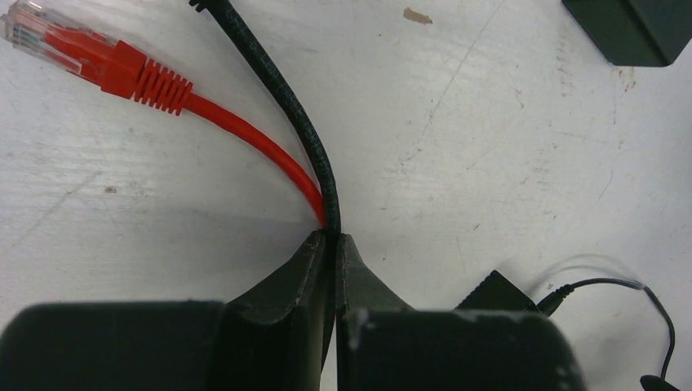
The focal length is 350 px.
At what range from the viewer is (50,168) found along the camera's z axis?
10.9 cm

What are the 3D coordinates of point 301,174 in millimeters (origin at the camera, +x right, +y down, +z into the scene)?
(-16, -10, 135)

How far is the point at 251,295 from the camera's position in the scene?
8.2 cm

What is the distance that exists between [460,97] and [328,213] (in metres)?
0.074

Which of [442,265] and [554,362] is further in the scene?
[442,265]

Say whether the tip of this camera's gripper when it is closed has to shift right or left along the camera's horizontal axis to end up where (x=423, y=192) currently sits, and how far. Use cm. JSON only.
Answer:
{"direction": "right", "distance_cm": 4.1}

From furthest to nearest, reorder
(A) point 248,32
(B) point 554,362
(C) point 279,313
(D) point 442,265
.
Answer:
(D) point 442,265, (A) point 248,32, (C) point 279,313, (B) point 554,362

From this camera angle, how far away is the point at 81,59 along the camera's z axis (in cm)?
9.8

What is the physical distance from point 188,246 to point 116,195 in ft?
0.100

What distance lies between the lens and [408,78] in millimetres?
138

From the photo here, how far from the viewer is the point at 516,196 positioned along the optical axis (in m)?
0.182

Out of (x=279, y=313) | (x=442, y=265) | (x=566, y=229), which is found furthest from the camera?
(x=566, y=229)

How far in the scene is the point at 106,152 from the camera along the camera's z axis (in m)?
0.113

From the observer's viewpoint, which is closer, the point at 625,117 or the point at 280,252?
the point at 280,252

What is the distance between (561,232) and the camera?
20.5 centimetres

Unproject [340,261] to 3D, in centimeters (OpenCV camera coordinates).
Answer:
(-0.1, 1.9, 10.9)

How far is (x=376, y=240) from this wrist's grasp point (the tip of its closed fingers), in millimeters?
24

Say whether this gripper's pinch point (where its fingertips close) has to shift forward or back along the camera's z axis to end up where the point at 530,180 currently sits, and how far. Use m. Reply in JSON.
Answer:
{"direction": "forward", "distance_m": 0.031}

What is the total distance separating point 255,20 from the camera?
0.371ft

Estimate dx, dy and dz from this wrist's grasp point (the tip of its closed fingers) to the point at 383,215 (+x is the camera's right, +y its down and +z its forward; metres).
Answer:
(0.023, -0.010, 0.009)

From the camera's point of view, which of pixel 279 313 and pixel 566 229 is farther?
pixel 566 229

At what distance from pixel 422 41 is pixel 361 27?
0.025 metres

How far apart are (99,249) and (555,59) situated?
20.2 centimetres

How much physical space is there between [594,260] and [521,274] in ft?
0.201

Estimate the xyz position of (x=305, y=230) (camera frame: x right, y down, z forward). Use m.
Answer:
(-0.016, 0.013, 0.148)

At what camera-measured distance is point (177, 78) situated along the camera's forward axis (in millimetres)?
108

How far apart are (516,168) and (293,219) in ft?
0.370
